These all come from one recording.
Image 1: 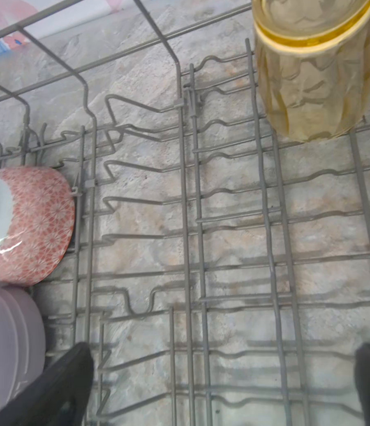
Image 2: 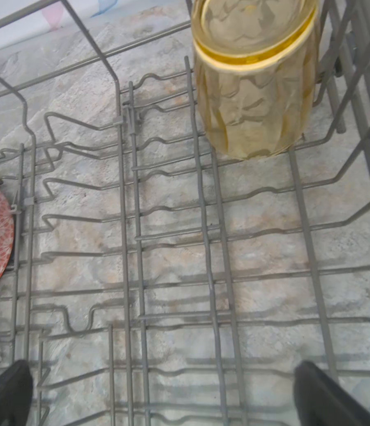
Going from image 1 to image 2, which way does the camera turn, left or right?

Right

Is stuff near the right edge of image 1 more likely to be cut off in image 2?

No

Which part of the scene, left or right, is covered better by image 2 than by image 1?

Right

